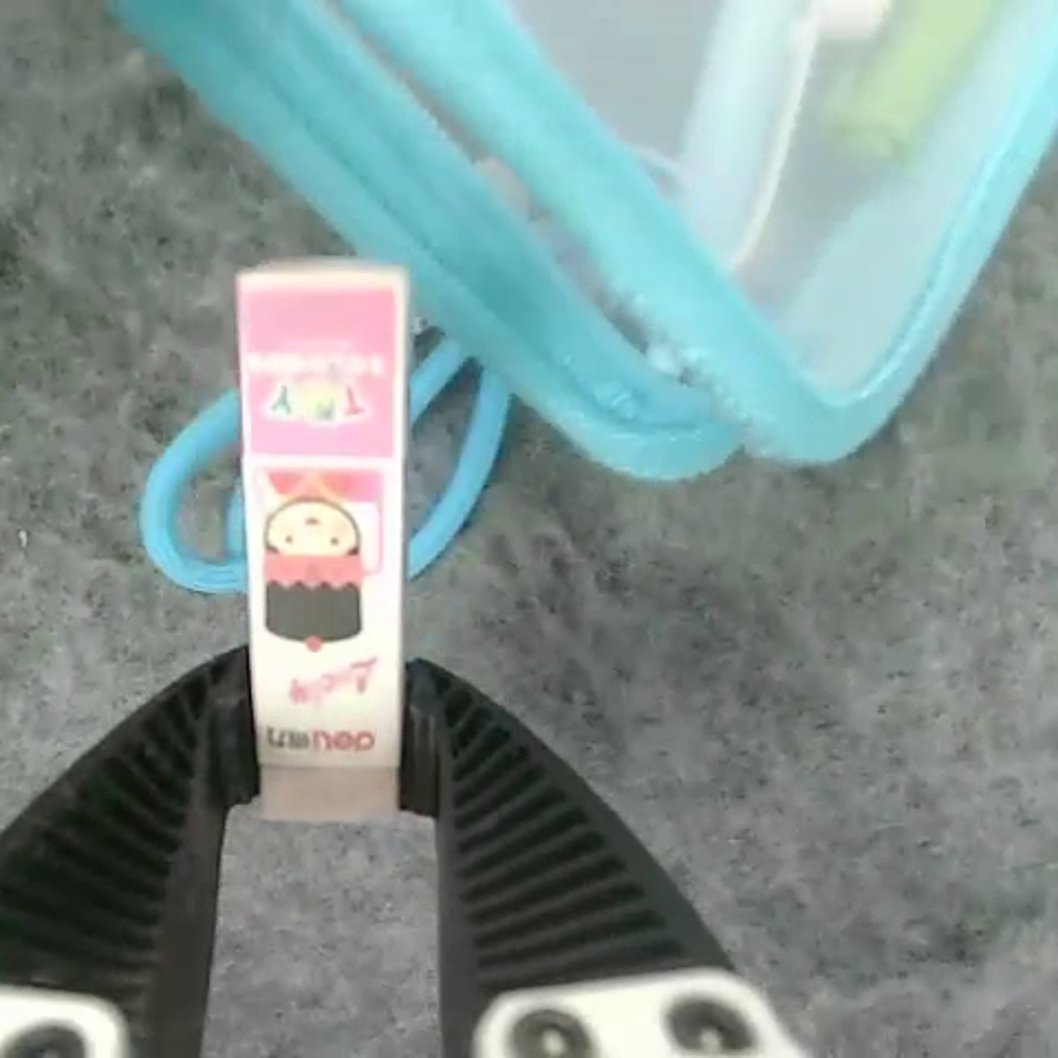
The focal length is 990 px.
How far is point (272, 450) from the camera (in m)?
0.110
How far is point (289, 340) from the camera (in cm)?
10.5
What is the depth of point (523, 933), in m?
0.090
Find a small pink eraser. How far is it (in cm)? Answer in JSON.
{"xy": [322, 325], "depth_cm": 10.4}
